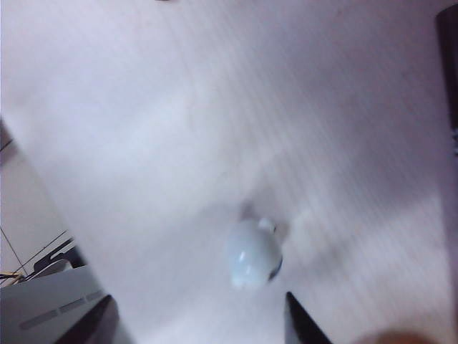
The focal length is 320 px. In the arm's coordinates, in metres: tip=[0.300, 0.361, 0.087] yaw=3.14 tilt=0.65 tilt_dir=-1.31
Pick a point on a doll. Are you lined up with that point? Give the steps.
Doll: at (254, 252)
Spot straight below the gripper: (236, 262)
Offset right in the image ≈ 0.013 m
Offset up in the image ≈ 0.011 m
Image right, in the arm's axes = (cos(yaw), sin(yaw)) = (cos(3.14), sin(3.14)) = (-1.000, 0.002)
Image up, in the arm's axes = (-sin(yaw), cos(yaw)) = (-0.002, -1.000)
Move = offset right · image right + offset up · image up = 0.013 · (-1.000, 0.002) + 0.011 · (-0.002, -1.000) = (-0.013, -0.011) m
New position = tip + move = (0.300, 0.361) + (-0.013, -0.011) = (0.287, 0.350) m
Distance to move = √((-0.013)² + (-0.011)²) = 0.017 m
Lined up (within 0.02 m)? 0.017 < 0.02, so yes
